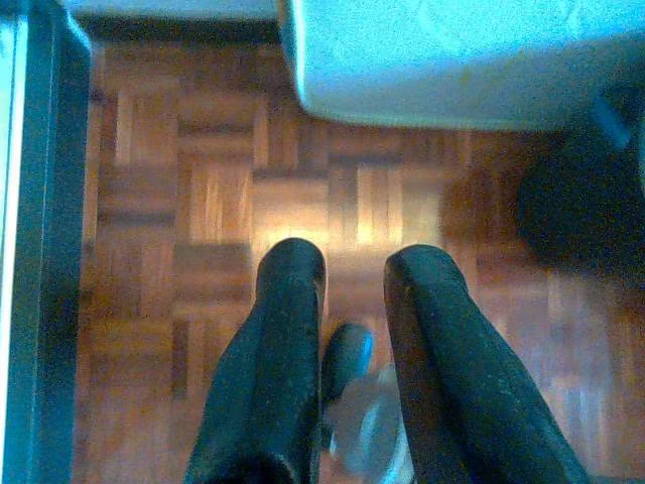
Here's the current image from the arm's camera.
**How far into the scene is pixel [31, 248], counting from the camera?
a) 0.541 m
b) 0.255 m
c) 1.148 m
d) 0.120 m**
a)

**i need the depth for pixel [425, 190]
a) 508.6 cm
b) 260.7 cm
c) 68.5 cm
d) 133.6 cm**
c)

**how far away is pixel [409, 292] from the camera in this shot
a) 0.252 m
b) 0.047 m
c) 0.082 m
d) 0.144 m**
c)

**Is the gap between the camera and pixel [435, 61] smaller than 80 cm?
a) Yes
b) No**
a)

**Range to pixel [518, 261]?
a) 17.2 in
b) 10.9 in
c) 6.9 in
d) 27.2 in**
d)

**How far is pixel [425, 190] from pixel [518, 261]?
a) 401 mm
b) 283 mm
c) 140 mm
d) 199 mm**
d)

